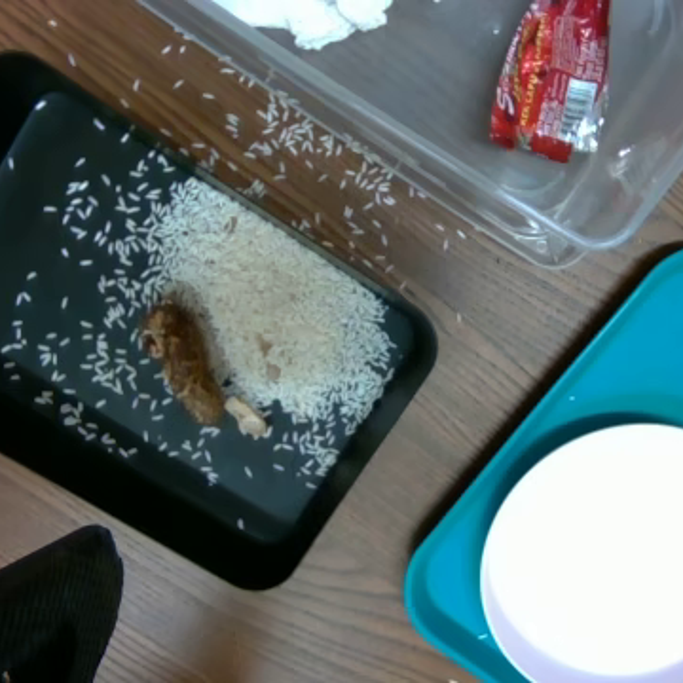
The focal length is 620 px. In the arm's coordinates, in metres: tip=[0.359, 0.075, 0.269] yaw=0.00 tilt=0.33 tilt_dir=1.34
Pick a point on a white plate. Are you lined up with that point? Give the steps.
White plate: pixel (615, 518)
Spot straight below the gripper: (382, 340)
Offset right in the image ≈ 0.147 m
Offset up in the image ≈ -0.113 m
Image right, in the arm's axes = (cos(yaw), sin(yaw)) = (cos(0.00), sin(0.00)) = (1.000, 0.000)
Image up, in the arm's axes = (-sin(yaw), cos(yaw)) = (0.000, 1.000)
Move = offset right · image right + offset up · image up = 0.147 · (1.000, 0.000) + (-0.113) · (0.000, 1.000) = (0.147, -0.113) m
Goal = tip + move = (0.359, 0.075) + (0.147, -0.113) = (0.506, -0.038) m
Length of the move = √(0.147² + (-0.113)²) = 0.185 m
Lined up (within 0.02 m)? 0.185 ≥ 0.02, so no
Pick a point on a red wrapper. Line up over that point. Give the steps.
Red wrapper: pixel (553, 76)
Spot straight below the gripper: (382, 340)
Offset right in the image ≈ 0.088 m
Offset up in the image ≈ 0.143 m
Image right, in the arm's axes = (cos(yaw), sin(yaw)) = (cos(0.00), sin(0.00)) = (1.000, 0.000)
Image up, in the arm's axes = (-sin(yaw), cos(yaw)) = (0.000, 1.000)
Move = offset right · image right + offset up · image up = 0.088 · (1.000, 0.000) + 0.143 · (0.000, 1.000) = (0.088, 0.143) m
Goal = tip + move = (0.359, 0.075) + (0.088, 0.143) = (0.447, 0.218) m
Length of the move = √(0.088² + 0.143²) = 0.168 m
Lined up before the move (within 0.02 m)? 0.168 ≥ 0.02, so no
